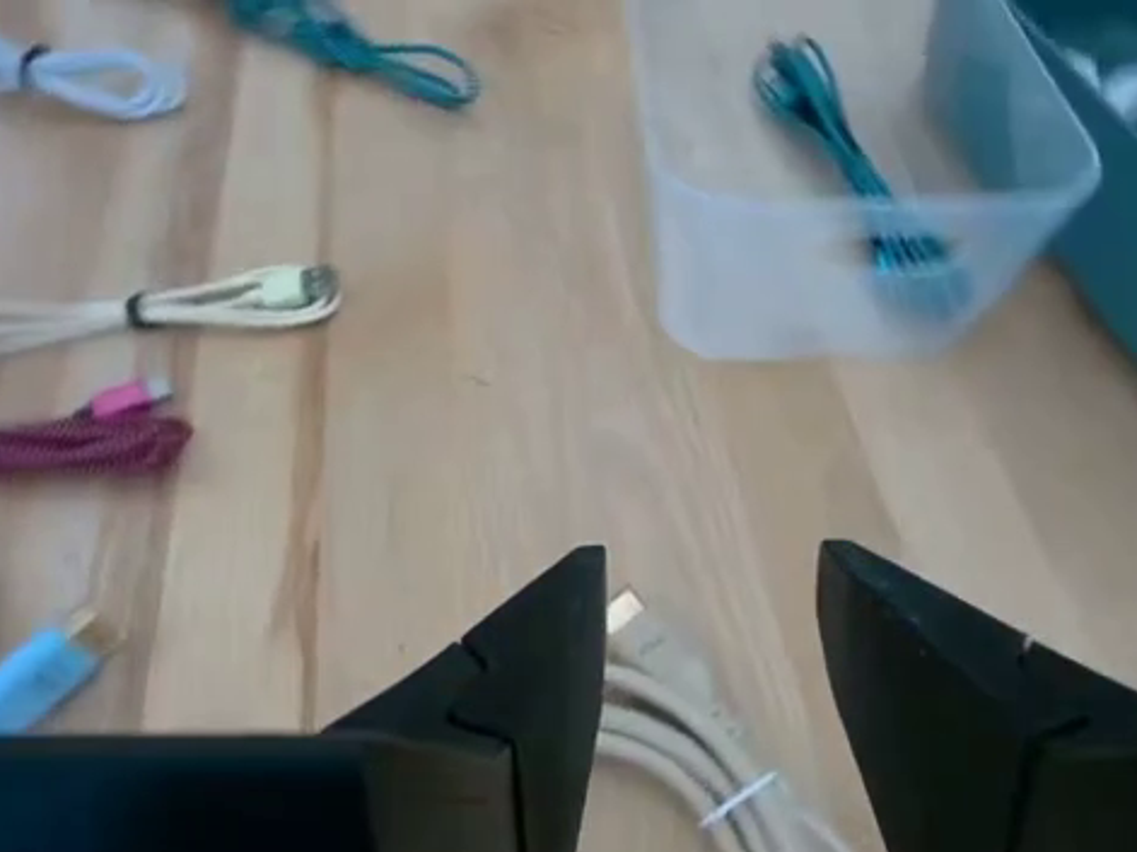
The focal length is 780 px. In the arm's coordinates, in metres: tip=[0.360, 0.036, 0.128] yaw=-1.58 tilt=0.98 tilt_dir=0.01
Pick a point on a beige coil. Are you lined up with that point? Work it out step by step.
Beige coil: at (679, 710)
Where the gripper would land if it went straight down: (684, 779)
Offset right in the image ~ -0.001 m
Offset up in the image ~ 0.019 m
Image right, in the arm's axes = (cos(yaw), sin(yaw)) = (cos(-1.58), sin(-1.58)) = (-0.009, -1.000)
Image up, in the arm's axes = (-sin(yaw), cos(yaw)) = (1.000, -0.009)
Move = offset right * image right + offset up * image up = -0.001 * (-0.009, -1.000) + 0.019 * (1.000, -0.009) = (0.019, 0.001) m
Goal = tip + move = (0.360, 0.036) + (0.019, 0.001) = (0.379, 0.037) m
Length of the move = sqrt(0.019**2 + 0.001**2) = 0.019 m
Lined up (within 0.02 m)? 0.019 < 0.02, so yes
